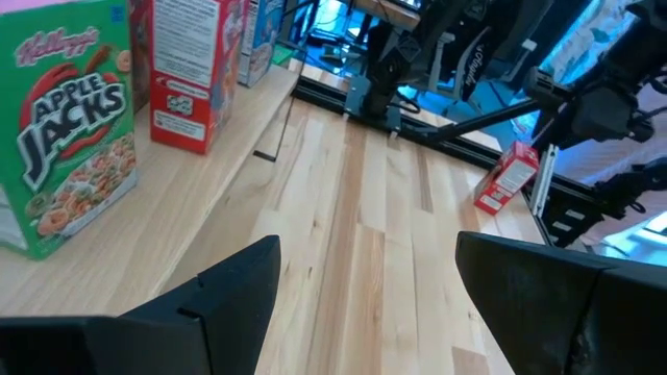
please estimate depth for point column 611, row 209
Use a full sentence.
The camera is separated from point column 611, row 209 by 794 mm.
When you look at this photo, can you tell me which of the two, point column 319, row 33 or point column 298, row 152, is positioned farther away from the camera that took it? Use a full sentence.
Between point column 319, row 33 and point column 298, row 152, the one lying at greater depth is point column 319, row 33.
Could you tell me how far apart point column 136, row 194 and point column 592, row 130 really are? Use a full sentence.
The estimated distance from point column 592, row 130 to point column 136, row 194 is 532 mm.
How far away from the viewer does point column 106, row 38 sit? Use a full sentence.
The estimated depth of point column 106, row 38 from the camera is 150 mm.
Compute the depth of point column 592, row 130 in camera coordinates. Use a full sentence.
Measured from the camera, point column 592, row 130 is 446 mm away.
